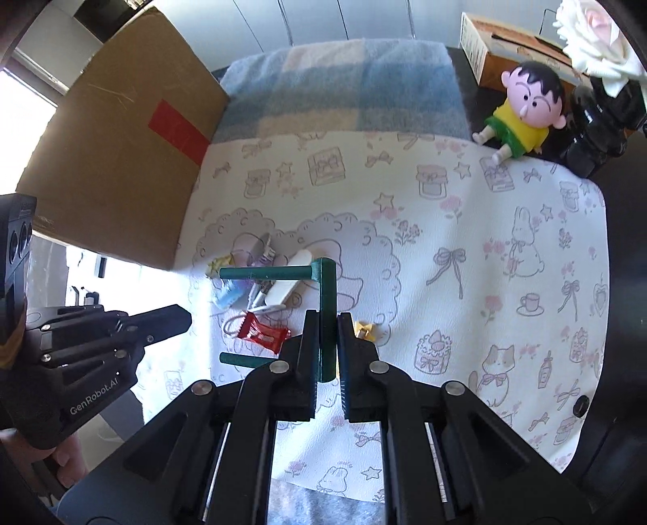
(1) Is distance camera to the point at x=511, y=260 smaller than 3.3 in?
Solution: No
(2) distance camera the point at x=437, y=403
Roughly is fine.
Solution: 6 cm
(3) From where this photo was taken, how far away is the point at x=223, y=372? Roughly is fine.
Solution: 23 cm
